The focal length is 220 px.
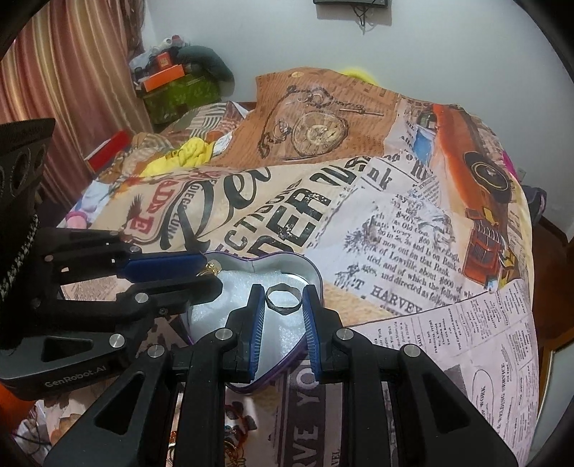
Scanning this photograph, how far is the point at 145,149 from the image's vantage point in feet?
2.445

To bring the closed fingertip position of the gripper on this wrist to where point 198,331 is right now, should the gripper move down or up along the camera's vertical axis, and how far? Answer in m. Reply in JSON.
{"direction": "down", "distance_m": 0.023}

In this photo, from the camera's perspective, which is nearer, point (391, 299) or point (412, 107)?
point (391, 299)

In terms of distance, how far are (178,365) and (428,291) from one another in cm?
18.7

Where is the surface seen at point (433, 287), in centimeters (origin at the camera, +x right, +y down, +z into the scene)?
(13.4, 4.4, 15.6)

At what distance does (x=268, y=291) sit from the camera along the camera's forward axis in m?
0.148

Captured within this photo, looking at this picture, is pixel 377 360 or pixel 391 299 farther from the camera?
pixel 391 299

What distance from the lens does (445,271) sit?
6.42 inches

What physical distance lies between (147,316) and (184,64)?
5.252ft

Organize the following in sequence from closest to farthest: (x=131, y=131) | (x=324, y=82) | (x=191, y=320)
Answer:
(x=191, y=320) < (x=324, y=82) < (x=131, y=131)

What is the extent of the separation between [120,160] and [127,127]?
3.122 ft

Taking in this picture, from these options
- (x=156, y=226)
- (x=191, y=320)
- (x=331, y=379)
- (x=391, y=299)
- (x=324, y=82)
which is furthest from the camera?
(x=324, y=82)

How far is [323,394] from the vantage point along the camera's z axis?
0.384 feet

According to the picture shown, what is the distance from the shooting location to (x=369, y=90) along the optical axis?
0.514 m

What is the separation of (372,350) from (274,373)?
0.216 feet

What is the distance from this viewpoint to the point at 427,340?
128 millimetres

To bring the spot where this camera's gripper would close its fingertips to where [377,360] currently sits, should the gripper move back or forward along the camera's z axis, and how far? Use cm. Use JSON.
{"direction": "back", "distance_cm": 6.4}

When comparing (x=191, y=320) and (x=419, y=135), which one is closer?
(x=191, y=320)

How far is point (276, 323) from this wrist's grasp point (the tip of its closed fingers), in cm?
1.9

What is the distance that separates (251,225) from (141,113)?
1.802m

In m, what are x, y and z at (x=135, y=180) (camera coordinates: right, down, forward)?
(-0.262, -0.103, 0.331)

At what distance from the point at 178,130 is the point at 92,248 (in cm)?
102.8

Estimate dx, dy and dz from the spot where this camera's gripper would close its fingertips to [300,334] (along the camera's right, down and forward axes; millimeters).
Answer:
(12, 23, -3)

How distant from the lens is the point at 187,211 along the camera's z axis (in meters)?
0.256

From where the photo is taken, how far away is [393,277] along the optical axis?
170 millimetres

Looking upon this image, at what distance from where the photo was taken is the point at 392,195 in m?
0.220

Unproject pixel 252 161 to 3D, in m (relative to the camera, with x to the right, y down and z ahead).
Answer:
(-0.063, -0.173, 0.485)
